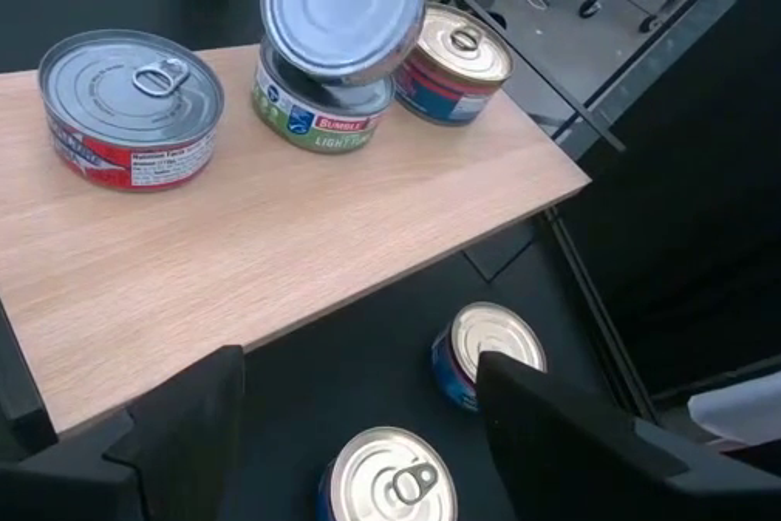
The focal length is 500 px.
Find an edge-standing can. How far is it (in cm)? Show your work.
Pixel: (486, 330)
Edge pixels: (436, 379), (528, 325)
Span in pixels = √((528 - 436)² + (379 - 325)²) = 107 px
Real span ≈ 9.2 cm
Distance = focal length × real span / span in pixels = 500 × 9.2 / 107 = 43.0 cm
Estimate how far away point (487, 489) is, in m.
0.38
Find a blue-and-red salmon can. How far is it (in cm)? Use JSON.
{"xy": [455, 70], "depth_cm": 33.0}
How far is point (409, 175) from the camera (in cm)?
32.1
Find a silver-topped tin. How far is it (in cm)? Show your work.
Pixel: (132, 91)
Edge pixels: (47, 109), (221, 109)
Span in pixels = 221 - 47 = 174 px
Real span ≈ 8.0 cm
Distance = focal length × real span / span in pixels = 500 × 8.0 / 174 = 23.0 cm
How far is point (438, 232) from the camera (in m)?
0.30
